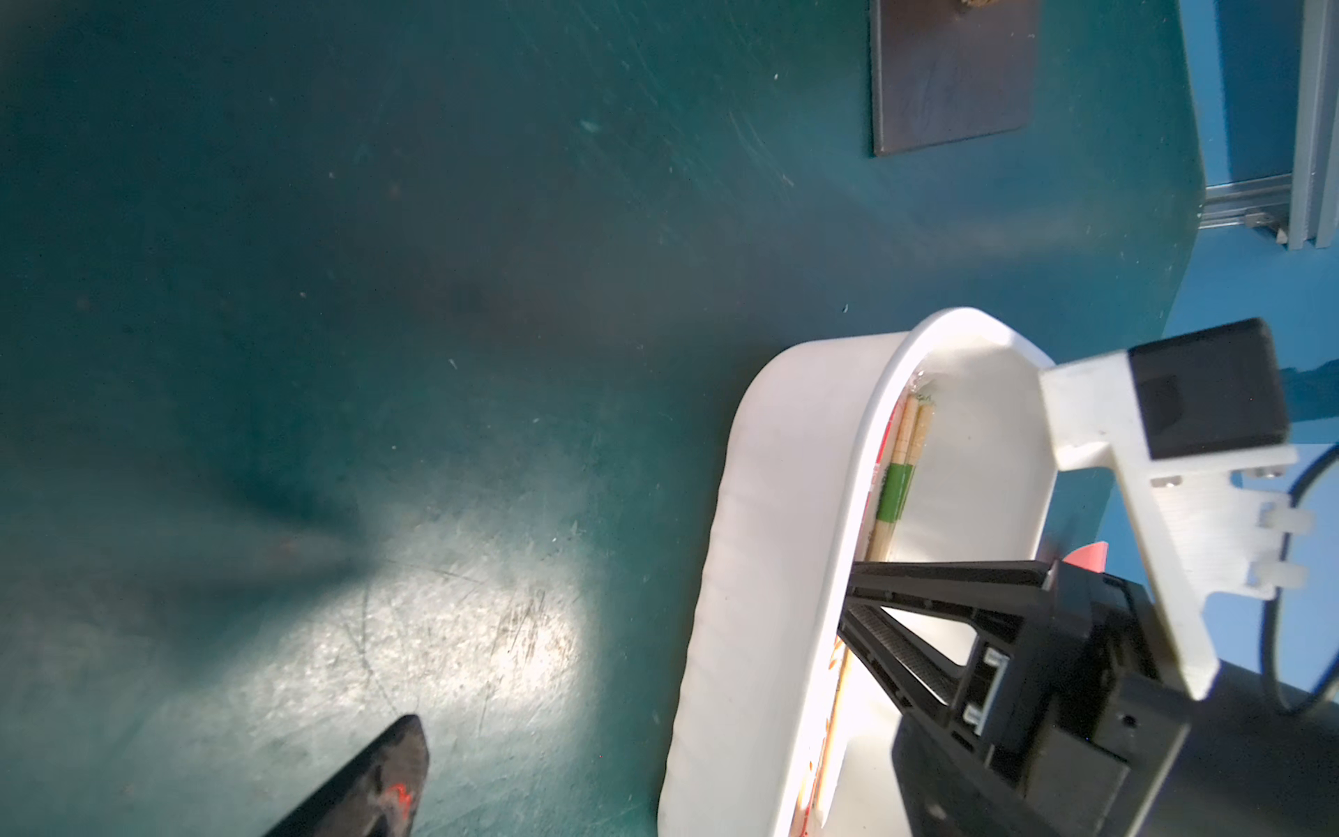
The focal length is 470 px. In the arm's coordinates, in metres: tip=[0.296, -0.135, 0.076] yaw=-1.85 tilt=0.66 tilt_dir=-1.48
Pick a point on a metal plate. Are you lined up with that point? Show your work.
Metal plate: pixel (955, 56)
Going straight down, the gripper lands at: (546, 571)
Error right in the picture ≈ 0.196 m
Error up in the picture ≈ 0.173 m
Picture right, in the arm's axes = (cos(yaw), sin(yaw)) = (cos(-1.85), sin(-1.85)) = (-0.276, -0.961)
Picture up, in the arm's axes = (-sin(yaw), cos(yaw)) = (0.961, -0.276)
Move = error right · picture right + error up · picture up = 0.196 · (-0.276, -0.961) + 0.173 · (0.961, -0.276) = (0.112, -0.236) m
Target = tip + move = (0.296, -0.135) + (0.112, -0.236) = (0.408, -0.371) m
Distance to move = √(0.112² + (-0.236)²) = 0.261 m
Lined up (within 0.02 m)? 0.261 ≥ 0.02, so no
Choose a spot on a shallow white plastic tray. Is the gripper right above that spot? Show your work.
Shallow white plastic tray: pixel (816, 408)
Going straight down, the gripper lands at: (546, 571)
Error right in the picture ≈ 0.067 m
Error up in the picture ≈ 0.046 m
Picture right, in the arm's axes = (cos(yaw), sin(yaw)) = (cos(-1.85), sin(-1.85)) = (-0.276, -0.961)
Picture up, in the arm's axes = (-sin(yaw), cos(yaw)) = (0.961, -0.276)
Move = error right · picture right + error up · picture up = 0.067 · (-0.276, -0.961) + 0.046 · (0.961, -0.276) = (0.026, -0.077) m
Target = tip + move = (0.296, -0.135) + (0.026, -0.077) = (0.322, -0.212) m
Distance to move = √(0.026² + (-0.077)²) = 0.081 m
Lined up (within 0.02 m)? 0.081 ≥ 0.02, so no
